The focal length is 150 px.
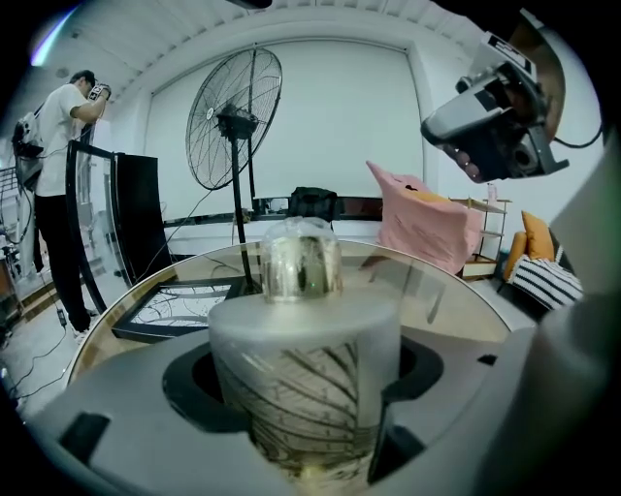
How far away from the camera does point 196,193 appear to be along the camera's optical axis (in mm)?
1341

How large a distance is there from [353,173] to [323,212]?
505mm

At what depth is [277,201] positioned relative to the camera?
141.9cm

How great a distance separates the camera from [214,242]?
4.224 ft

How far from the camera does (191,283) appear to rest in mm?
175

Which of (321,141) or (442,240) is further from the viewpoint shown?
(321,141)

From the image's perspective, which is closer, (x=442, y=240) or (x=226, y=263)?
(x=226, y=263)

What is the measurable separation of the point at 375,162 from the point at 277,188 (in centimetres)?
97.1

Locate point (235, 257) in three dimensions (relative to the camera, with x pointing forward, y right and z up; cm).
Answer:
(36.9, -19.9, -2.2)

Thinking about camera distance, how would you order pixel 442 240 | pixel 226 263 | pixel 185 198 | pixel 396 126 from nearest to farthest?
pixel 226 263
pixel 442 240
pixel 396 126
pixel 185 198

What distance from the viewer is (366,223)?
1.423 meters

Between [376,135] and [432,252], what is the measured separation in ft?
3.901

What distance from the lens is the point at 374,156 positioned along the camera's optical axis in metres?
1.172

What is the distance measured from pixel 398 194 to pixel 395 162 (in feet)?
2.635

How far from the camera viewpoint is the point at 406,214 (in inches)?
27.17

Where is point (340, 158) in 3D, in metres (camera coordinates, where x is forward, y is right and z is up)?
(1.202, 0.278, 0.832)

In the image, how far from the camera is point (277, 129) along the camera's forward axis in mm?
1131

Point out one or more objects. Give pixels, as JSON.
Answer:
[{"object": "container", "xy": [306, 387]}]
